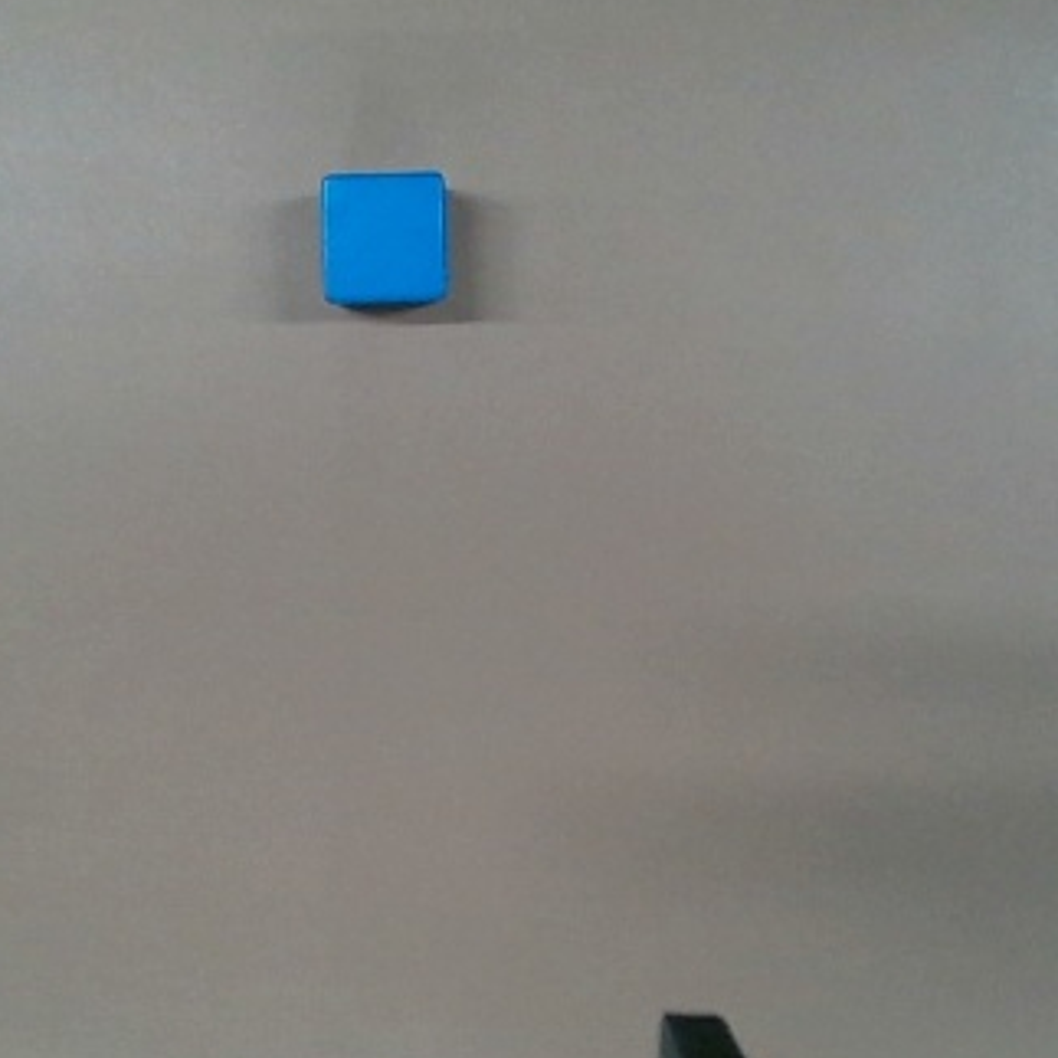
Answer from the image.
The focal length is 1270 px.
the blue cube at x=381, y=217 grasp width:
4.9 cm
depth of the blue cube at x=381, y=217:
49.7 cm
